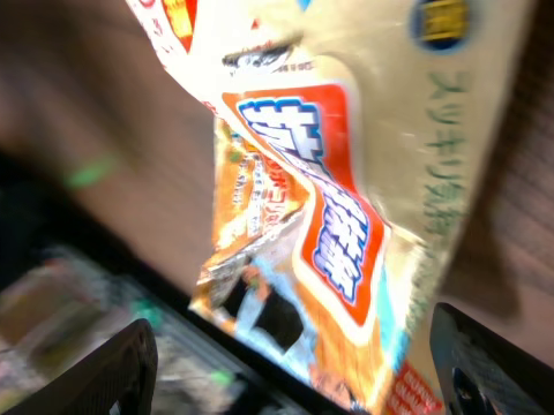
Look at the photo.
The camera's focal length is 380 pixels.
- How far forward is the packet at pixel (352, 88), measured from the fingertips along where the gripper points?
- 2.5 centimetres
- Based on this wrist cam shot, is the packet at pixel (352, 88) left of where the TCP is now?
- no
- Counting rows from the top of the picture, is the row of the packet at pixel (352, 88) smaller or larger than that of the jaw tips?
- smaller
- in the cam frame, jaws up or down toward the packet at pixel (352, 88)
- up
